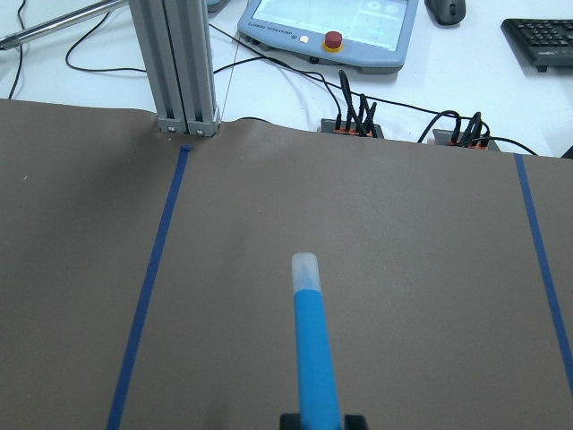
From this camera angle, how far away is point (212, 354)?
1.139 ft

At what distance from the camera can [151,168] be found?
453 mm

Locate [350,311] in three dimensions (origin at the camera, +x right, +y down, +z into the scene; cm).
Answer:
(5.8, 8.9, 37.8)

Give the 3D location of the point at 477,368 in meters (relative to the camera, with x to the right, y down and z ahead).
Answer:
(0.165, 0.134, 0.357)

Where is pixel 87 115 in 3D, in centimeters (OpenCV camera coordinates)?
(-23.8, -11.7, 49.2)

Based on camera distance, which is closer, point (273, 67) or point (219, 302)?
point (219, 302)

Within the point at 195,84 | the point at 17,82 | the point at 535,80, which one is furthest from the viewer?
the point at 535,80

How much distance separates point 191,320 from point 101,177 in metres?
0.191

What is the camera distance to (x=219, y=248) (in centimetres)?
40.5

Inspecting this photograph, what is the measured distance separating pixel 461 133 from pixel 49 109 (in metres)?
0.560

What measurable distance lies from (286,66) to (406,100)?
217 mm

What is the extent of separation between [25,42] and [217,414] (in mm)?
690

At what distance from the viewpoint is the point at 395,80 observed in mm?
737

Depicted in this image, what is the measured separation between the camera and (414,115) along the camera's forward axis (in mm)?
688

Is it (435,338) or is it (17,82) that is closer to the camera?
(435,338)

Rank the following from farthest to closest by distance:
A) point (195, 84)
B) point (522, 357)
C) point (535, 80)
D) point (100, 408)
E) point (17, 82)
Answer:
point (535, 80) > point (17, 82) > point (195, 84) > point (522, 357) > point (100, 408)

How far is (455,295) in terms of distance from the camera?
0.396 metres

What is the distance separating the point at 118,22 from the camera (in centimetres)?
77.1

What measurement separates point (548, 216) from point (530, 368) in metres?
0.183

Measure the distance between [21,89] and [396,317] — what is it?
0.658m

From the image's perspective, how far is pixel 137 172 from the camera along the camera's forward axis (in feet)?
1.475

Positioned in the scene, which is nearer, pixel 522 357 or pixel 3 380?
pixel 3 380

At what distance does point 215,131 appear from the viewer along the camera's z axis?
1.589 ft
